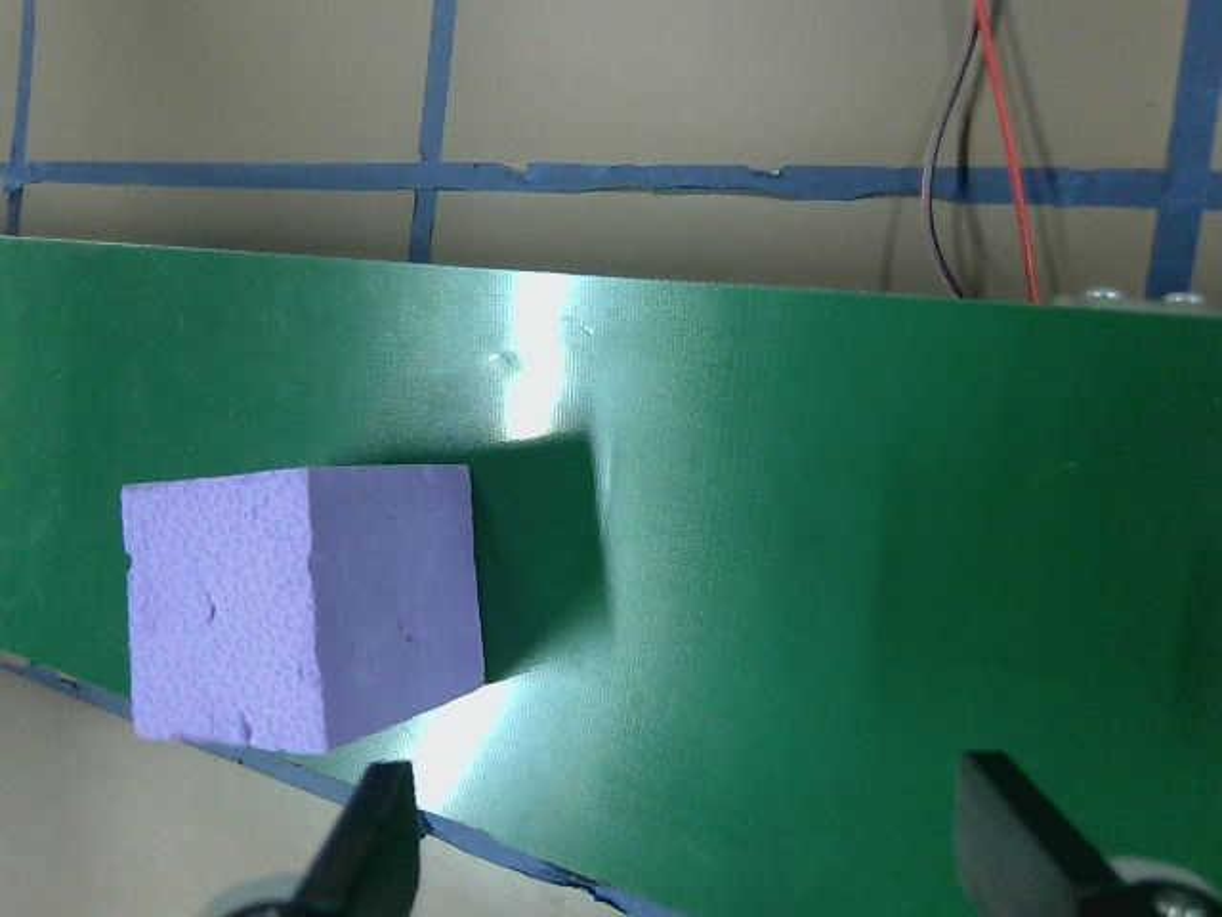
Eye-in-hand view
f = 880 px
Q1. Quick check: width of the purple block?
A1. 8.0 centimetres.

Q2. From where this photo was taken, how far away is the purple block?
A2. 18.0 centimetres.

